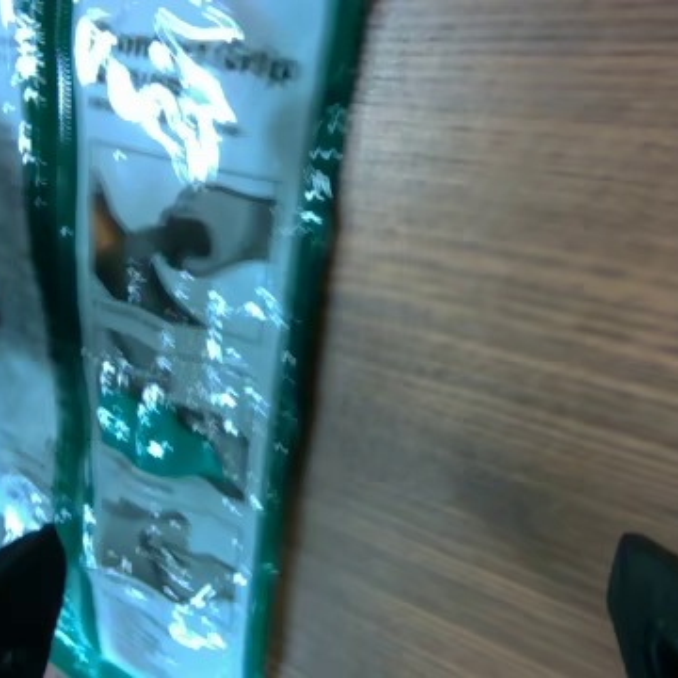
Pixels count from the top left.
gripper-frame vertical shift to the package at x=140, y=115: Up: 5.8 centimetres.
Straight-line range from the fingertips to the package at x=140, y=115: 11.7 centimetres.
